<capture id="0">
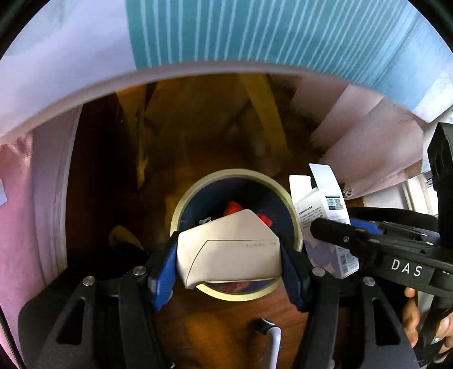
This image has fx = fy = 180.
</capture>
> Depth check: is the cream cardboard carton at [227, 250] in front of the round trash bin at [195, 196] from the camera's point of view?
Yes.
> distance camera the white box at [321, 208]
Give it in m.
0.145
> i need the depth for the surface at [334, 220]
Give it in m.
0.128
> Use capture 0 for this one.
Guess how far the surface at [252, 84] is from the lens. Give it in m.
0.228
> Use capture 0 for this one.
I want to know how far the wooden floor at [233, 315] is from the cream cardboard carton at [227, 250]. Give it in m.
0.508
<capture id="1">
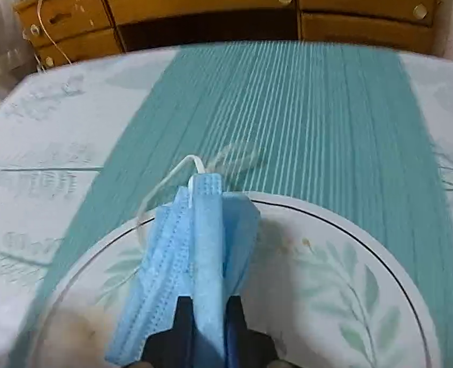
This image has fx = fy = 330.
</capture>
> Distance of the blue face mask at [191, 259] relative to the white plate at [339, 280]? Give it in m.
0.073
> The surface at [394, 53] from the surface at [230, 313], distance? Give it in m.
0.313
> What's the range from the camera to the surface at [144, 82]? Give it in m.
0.301
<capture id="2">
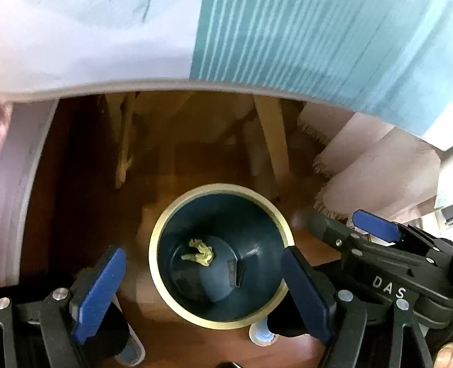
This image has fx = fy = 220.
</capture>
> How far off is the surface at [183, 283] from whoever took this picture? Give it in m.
0.509
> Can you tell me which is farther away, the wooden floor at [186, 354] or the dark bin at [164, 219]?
wooden floor
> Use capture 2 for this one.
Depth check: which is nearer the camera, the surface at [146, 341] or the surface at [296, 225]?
surface at [146, 341]
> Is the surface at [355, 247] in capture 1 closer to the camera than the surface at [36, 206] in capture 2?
Yes.
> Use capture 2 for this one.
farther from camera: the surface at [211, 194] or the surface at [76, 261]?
surface at [76, 261]
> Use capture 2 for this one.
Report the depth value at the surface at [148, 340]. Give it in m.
0.415
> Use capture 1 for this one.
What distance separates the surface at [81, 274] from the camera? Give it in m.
0.168
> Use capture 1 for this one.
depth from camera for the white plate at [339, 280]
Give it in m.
0.146
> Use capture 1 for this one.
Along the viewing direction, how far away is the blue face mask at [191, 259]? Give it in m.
0.129
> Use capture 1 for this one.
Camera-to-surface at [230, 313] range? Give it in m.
0.105
